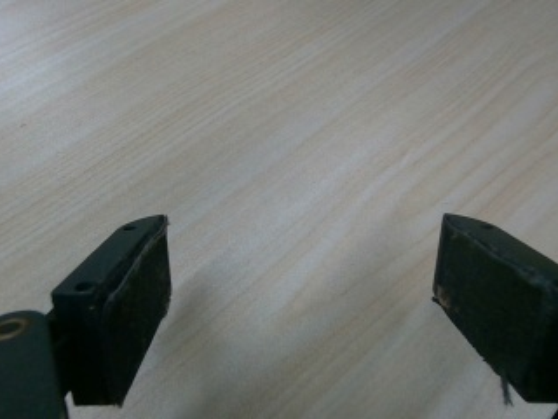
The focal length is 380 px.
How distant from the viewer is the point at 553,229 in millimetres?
130

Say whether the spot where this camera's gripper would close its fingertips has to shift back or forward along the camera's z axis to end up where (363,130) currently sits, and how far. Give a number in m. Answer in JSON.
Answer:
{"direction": "forward", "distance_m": 0.033}

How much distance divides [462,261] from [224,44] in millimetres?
133

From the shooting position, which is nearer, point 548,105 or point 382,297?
point 382,297

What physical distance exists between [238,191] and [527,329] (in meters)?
0.092

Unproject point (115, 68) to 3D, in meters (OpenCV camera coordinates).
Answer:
(-0.068, -0.058, 0.156)

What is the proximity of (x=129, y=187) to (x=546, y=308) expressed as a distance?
121mm

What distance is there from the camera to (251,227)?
4.97 inches

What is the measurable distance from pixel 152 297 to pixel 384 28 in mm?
155

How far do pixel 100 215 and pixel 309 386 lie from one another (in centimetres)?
8.6

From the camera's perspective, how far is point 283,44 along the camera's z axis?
0.544ft

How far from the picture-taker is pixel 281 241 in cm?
12.4

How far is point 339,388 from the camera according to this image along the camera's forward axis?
10.5 cm

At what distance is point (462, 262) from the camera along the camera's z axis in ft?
0.276

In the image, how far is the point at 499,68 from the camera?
16.4 cm

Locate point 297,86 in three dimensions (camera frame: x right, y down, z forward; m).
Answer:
(0.007, -0.050, 0.155)

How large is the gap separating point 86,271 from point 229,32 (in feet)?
0.445

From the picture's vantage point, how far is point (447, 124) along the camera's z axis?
0.489ft

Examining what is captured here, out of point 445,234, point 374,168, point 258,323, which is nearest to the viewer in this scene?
point 445,234

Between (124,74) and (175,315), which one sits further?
(124,74)

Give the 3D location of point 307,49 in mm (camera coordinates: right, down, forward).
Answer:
(12, -69, 165)

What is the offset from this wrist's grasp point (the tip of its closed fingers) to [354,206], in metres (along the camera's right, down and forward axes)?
(0.018, -0.008, 0.018)

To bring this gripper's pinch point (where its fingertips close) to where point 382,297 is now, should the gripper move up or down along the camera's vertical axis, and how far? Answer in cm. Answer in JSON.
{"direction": "down", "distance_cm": 2.0}

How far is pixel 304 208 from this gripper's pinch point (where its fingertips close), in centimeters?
1.8

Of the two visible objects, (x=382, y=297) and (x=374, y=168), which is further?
(x=374, y=168)

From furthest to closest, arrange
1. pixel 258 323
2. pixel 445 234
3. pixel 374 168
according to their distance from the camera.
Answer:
pixel 374 168
pixel 258 323
pixel 445 234

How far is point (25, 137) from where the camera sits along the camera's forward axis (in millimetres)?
139
